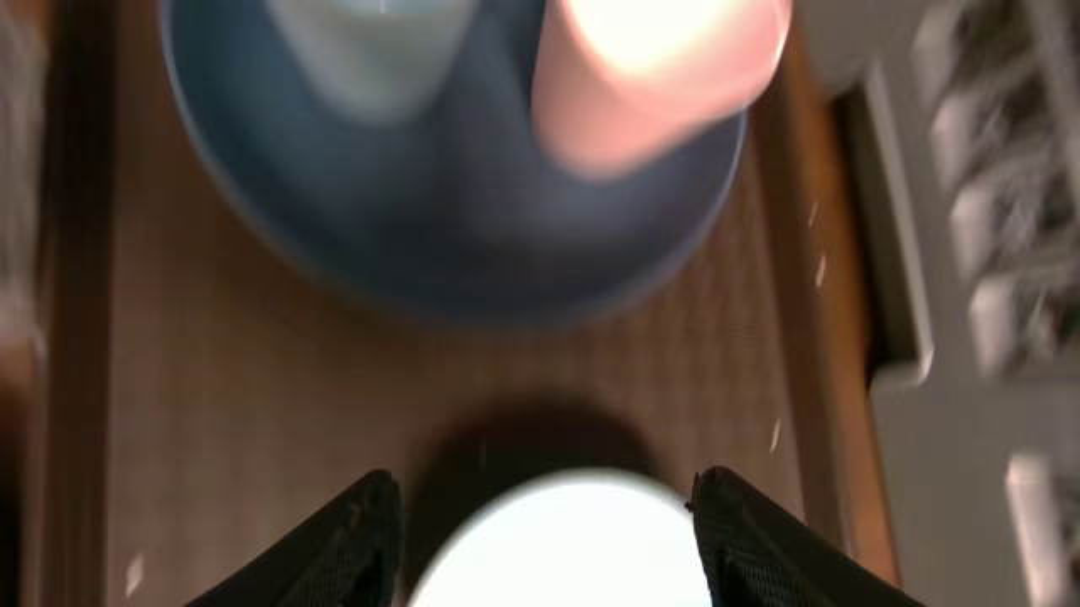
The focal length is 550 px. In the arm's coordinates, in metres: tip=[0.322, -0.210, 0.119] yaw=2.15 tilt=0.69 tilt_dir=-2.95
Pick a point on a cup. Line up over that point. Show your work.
Cup: pixel (653, 66)
Spot straight below the gripper: (444, 442)
Offset right in the image: about 0.044 m
Offset up in the image: about 0.112 m
Image right, in the arm's axes = (cos(yaw), sin(yaw)) = (cos(2.15), sin(2.15)) = (-0.547, 0.837)
Image up, in the arm's axes = (-sin(yaw), cos(yaw)) = (-0.837, -0.547)
Move = offset right * image right + offset up * image up = 0.044 * (-0.547, 0.837) + 0.112 * (-0.837, -0.547) = (-0.118, -0.024) m
New position = tip + move = (0.322, -0.210) + (-0.118, -0.024) = (0.204, -0.234) m
Length of the move = sqrt((-0.118)^2 + (-0.024)^2) = 0.120 m
Lined up already (within 0.02 m)? 0.120 >= 0.02, so no
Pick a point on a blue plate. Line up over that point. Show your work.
Blue plate: pixel (426, 211)
Spot straight below the gripper: (444, 442)
Offset right in the image: about -0.012 m
Offset up in the image: about 0.090 m
Image right, in the arm's axes = (cos(yaw), sin(yaw)) = (cos(2.15), sin(2.15)) = (-0.547, 0.837)
Image up, in the arm's axes = (-sin(yaw), cos(yaw)) = (-0.837, -0.547)
Move = offset right * image right + offset up * image up = -0.012 * (-0.547, 0.837) + 0.090 * (-0.837, -0.547) = (-0.069, -0.059) m
New position = tip + move = (0.322, -0.210) + (-0.069, -0.059) = (0.253, -0.269) m
Length of the move = sqrt((-0.069)^2 + (-0.059)^2) = 0.091 m
Lined up already (within 0.02 m)? 0.091 >= 0.02, so no
